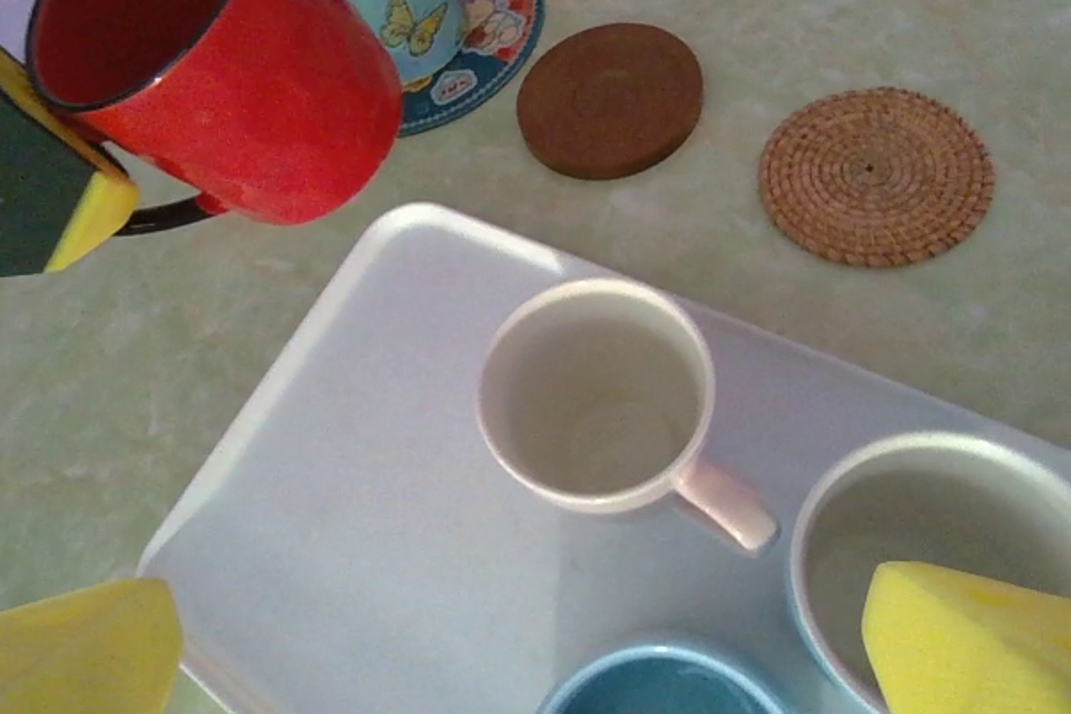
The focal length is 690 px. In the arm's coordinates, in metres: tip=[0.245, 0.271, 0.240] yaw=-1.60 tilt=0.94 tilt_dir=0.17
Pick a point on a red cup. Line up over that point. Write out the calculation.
Red cup: pixel (221, 66)
Spot straight below the gripper: (640, 651)
Offset right in the picture: about -0.082 m
Offset up in the picture: about 0.139 m
Picture right, in the arm's axes = (cos(yaw), sin(yaw)) = (cos(-1.60), sin(-1.60)) = (-0.029, -1.000)
Picture up, in the arm's axes = (-sin(yaw), cos(yaw)) = (1.000, -0.029)
Move = offset right * picture right + offset up * picture up = -0.082 * (-0.029, -1.000) + 0.139 * (1.000, -0.029) = (0.141, 0.078) m
New position = tip + move = (0.245, 0.271) + (0.141, 0.078) = (0.386, 0.349) m
Distance to move = sqrt(0.141^2 + 0.078^2) = 0.161 m
Lined up already (within 0.02 m)? 0.161 >= 0.02, so no
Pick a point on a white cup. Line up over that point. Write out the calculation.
White cup: pixel (595, 395)
Spot straight below the gripper: (640, 651)
Offset right in the picture: about -0.016 m
Offset up in the picture: about 0.111 m
Picture right, in the arm's axes = (cos(yaw), sin(yaw)) = (cos(-1.60), sin(-1.60)) = (-0.029, -1.000)
Picture up, in the arm's axes = (-sin(yaw), cos(yaw)) = (1.000, -0.029)
Move = offset right * picture right + offset up * picture up = -0.016 * (-0.029, -1.000) + 0.111 * (1.000, -0.029) = (0.111, 0.013) m
New position = tip + move = (0.245, 0.271) + (0.111, 0.013) = (0.356, 0.284) m
Distance to move = sqrt(0.111^2 + 0.013^2) = 0.112 m
Lined up already (within 0.02 m)? 0.112 >= 0.02, so no
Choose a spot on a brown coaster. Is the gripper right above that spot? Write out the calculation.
Brown coaster: pixel (610, 100)
Spot straight below the gripper: (640, 651)
Offset right in the picture: about 0.005 m (measured parallel to the ground, though from here the point appears left of the landing spot)
Offset up in the picture: about 0.296 m
Picture right, in the arm's axes = (cos(yaw), sin(yaw)) = (cos(-1.60), sin(-1.60)) = (-0.029, -1.000)
Picture up, in the arm's axes = (-sin(yaw), cos(yaw)) = (1.000, -0.029)
Move = offset right * picture right + offset up * picture up = 0.005 * (-0.029, -1.000) + 0.296 * (1.000, -0.029) = (0.296, -0.014) m
New position = tip + move = (0.245, 0.271) + (0.296, -0.014) = (0.541, 0.257) m
Distance to move = sqrt(0.296^2 + (-0.014)^2) = 0.296 m
Lined up (within 0.02 m)? 0.296 >= 0.02, so no
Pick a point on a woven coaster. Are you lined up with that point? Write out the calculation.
Woven coaster: pixel (876, 176)
Spot straight below the gripper: (640, 651)
Offset right in the picture: about 0.132 m
Offset up in the picture: about 0.217 m
Picture right, in the arm's axes = (cos(yaw), sin(yaw)) = (cos(-1.60), sin(-1.60)) = (-0.029, -1.000)
Picture up, in the arm's axes = (-sin(yaw), cos(yaw)) = (1.000, -0.029)
Move = offset right * picture right + offset up * picture up = 0.132 * (-0.029, -1.000) + 0.217 * (1.000, -0.029) = (0.213, -0.138) m
New position = tip + move = (0.245, 0.271) + (0.213, -0.138) = (0.458, 0.133) m
Distance to move = sqrt(0.213^2 + (-0.138)^2) = 0.254 m
Lined up (within 0.02 m)? 0.254 >= 0.02, so no
